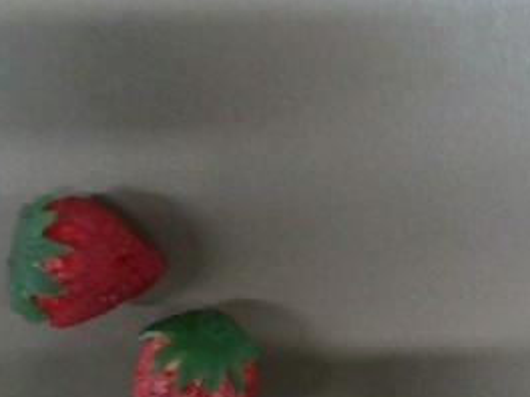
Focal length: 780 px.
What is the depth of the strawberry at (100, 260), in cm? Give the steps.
Physical size ≈ 3.6 cm
Edge pixels: (9, 260), (161, 260)
Size in the image = 161 - 9 = 152 px
Depth = focal length · physical size / size in the image = 780 · 3.6 / 152 = 18.5 cm
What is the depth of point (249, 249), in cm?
20.2
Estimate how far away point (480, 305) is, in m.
0.203
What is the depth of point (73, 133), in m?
0.195
